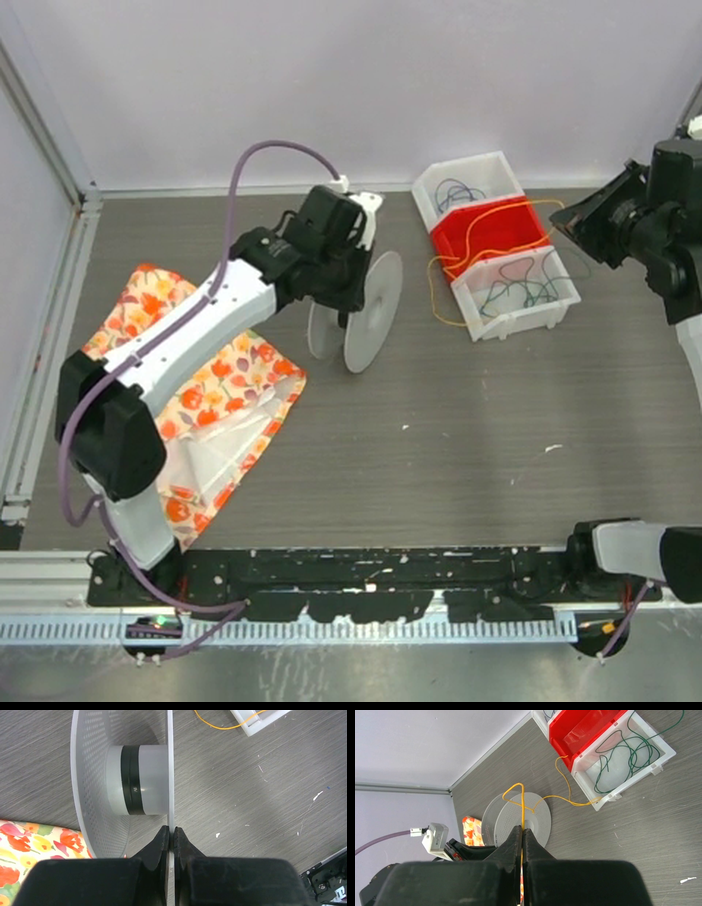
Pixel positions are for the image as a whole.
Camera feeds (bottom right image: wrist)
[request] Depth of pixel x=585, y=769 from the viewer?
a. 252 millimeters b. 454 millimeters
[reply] b. 454 millimeters
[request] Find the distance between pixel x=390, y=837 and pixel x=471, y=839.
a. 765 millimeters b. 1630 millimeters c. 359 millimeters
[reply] c. 359 millimeters
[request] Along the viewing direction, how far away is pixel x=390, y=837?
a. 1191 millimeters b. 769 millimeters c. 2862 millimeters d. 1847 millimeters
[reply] b. 769 millimeters
